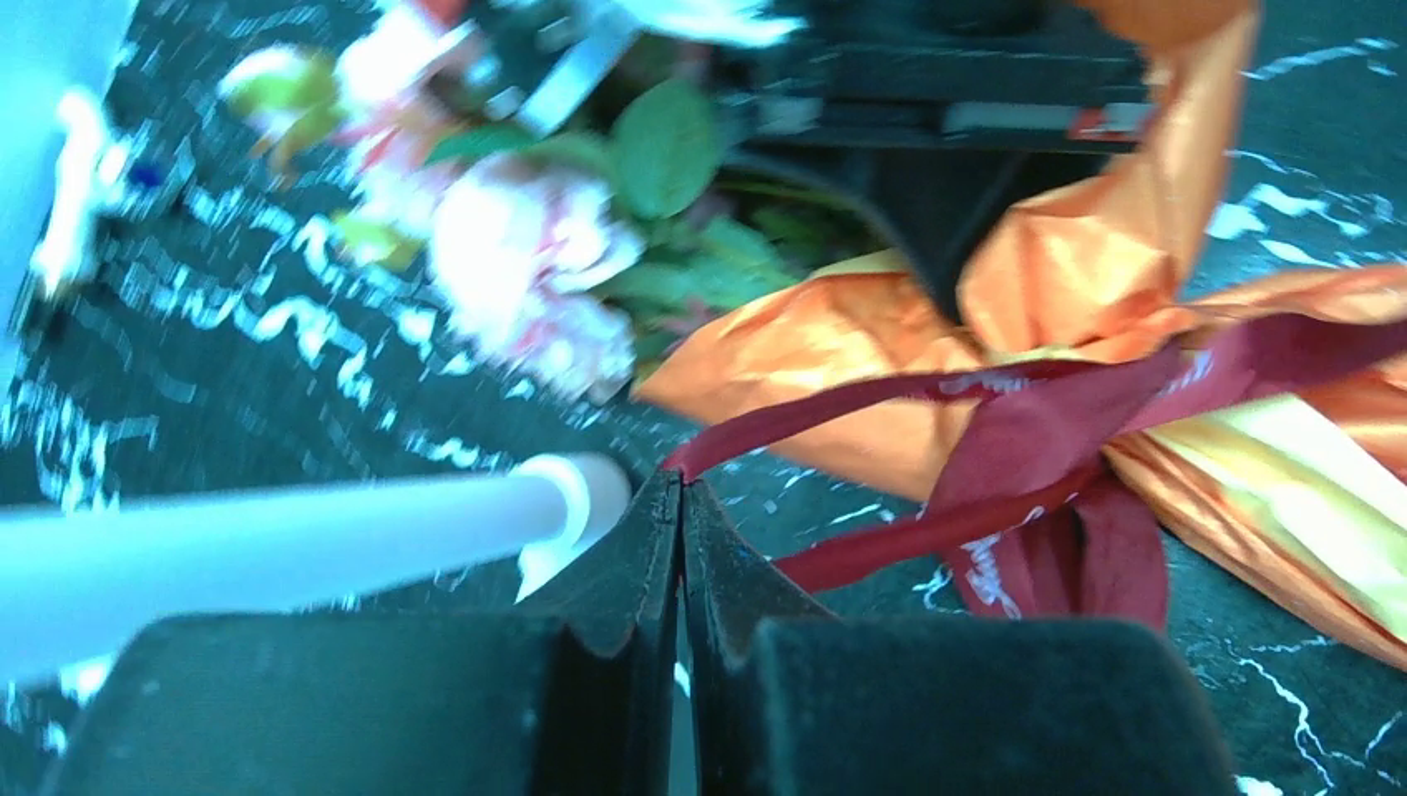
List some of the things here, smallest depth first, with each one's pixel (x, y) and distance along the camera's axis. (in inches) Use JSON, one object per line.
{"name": "white cylindrical tube", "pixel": [77, 587], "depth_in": 4.4}
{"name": "flower bouquet", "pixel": [574, 259], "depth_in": 8.1}

